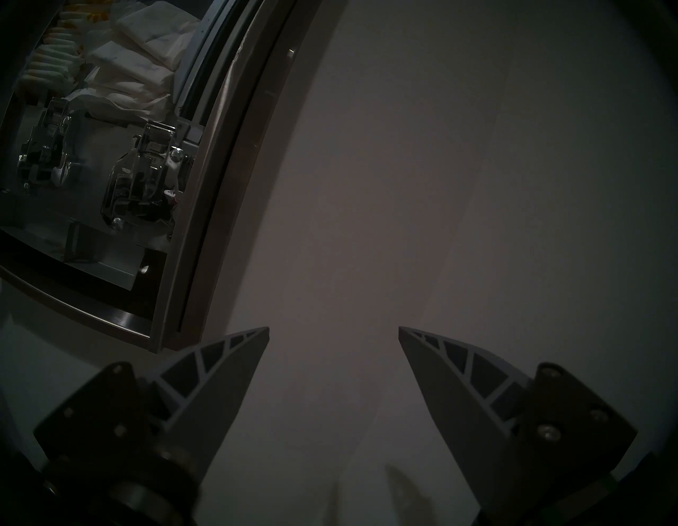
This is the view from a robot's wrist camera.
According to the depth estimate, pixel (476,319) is 258 mm from the camera.
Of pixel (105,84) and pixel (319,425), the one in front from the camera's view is pixel (105,84).
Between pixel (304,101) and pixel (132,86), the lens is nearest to pixel (132,86).
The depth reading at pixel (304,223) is 277 mm.
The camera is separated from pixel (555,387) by 63 mm.
